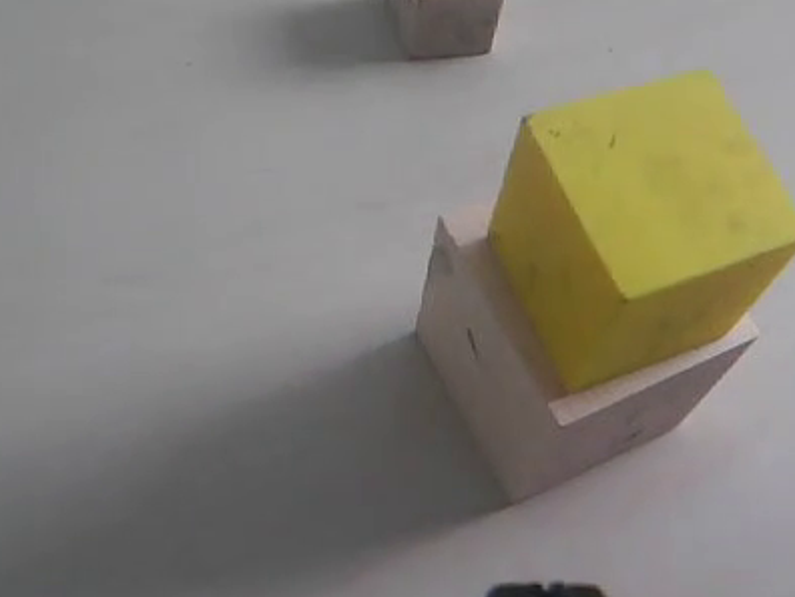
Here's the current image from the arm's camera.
Measured from the camera, the yellow cube at (643, 224) is 25.6 centimeters away.
The yellow cube at (643, 224) measures 8.2 centimeters across.
